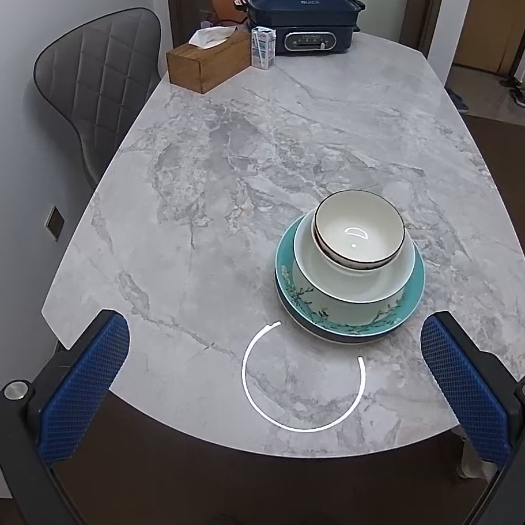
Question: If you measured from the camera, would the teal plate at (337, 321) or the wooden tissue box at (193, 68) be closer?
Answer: the teal plate

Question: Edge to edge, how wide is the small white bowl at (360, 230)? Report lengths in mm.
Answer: 116mm

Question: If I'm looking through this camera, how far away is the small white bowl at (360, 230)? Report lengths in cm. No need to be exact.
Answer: 44cm

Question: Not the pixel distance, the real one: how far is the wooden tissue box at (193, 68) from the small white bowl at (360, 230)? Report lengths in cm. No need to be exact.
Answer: 59cm

